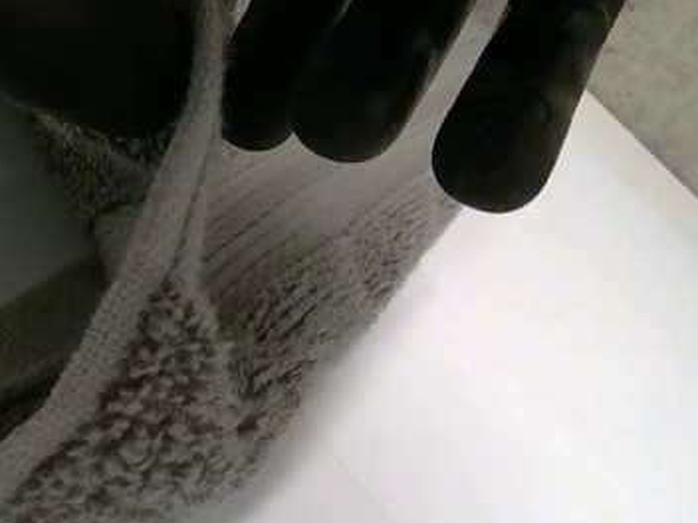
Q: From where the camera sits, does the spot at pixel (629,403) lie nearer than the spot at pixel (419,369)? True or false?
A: False
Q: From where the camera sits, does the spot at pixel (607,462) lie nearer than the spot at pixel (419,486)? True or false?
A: False
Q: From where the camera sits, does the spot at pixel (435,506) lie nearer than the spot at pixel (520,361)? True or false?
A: True
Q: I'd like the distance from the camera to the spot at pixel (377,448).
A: 18.2 centimeters
